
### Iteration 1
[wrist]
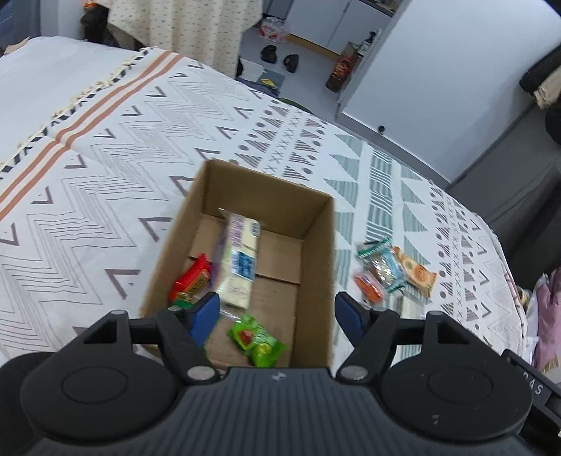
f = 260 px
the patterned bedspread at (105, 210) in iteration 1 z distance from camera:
29.8 cm.
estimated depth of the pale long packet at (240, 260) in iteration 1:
28.3 cm.

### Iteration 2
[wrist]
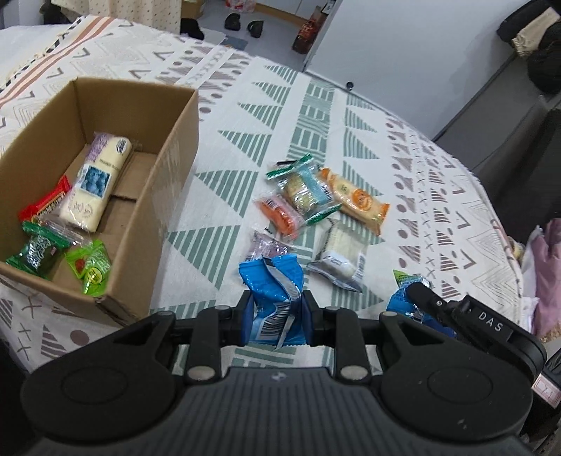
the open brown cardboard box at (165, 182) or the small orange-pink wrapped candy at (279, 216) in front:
The open brown cardboard box.

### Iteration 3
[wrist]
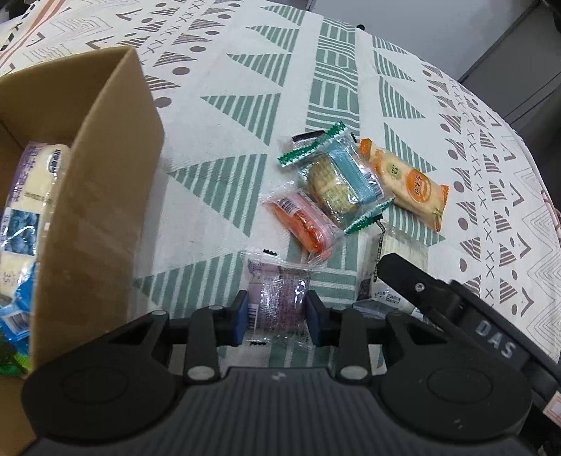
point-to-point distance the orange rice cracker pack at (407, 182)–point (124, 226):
21.2 cm.

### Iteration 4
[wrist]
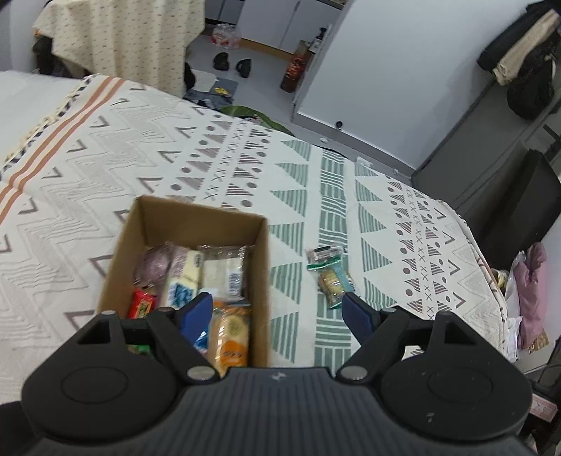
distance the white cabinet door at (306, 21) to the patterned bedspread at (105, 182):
243.0 cm.
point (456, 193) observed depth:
119.9 cm.
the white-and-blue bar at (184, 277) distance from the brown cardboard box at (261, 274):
9.0 cm.

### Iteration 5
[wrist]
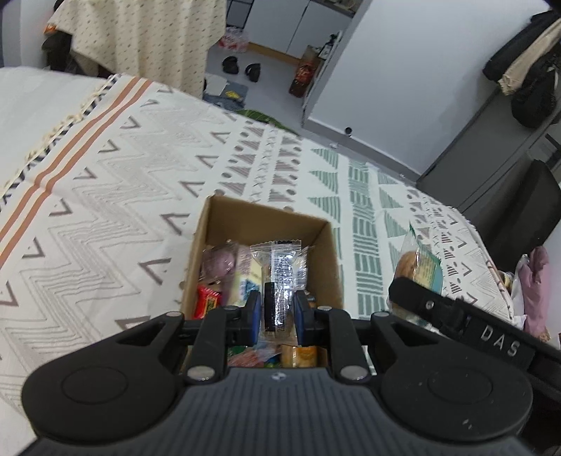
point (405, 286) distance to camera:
13.2 cm.
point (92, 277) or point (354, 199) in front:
Point (92, 277).
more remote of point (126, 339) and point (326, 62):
Point (326, 62).
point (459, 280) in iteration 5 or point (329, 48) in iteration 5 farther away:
Point (329, 48) in iteration 5.
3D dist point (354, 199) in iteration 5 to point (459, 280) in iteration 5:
33.2 cm.
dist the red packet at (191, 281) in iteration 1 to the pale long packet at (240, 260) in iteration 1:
5.8 cm.
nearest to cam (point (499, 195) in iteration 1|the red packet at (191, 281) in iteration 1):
The red packet at (191, 281) in iteration 1.
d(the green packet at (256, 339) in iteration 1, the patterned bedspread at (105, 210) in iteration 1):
25.6 cm.
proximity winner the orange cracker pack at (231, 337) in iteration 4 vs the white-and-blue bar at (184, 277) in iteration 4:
The orange cracker pack.
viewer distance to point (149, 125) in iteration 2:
23.3 cm.
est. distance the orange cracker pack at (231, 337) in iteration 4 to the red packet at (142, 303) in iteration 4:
11.7 cm.
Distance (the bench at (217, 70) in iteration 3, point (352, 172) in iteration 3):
17.4 cm.
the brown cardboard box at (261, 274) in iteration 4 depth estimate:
27.2 cm.
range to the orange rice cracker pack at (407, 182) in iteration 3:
20.3 cm.
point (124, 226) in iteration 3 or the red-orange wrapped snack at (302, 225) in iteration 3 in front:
Point (124, 226) in iteration 3.
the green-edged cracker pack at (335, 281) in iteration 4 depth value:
38.0 cm.
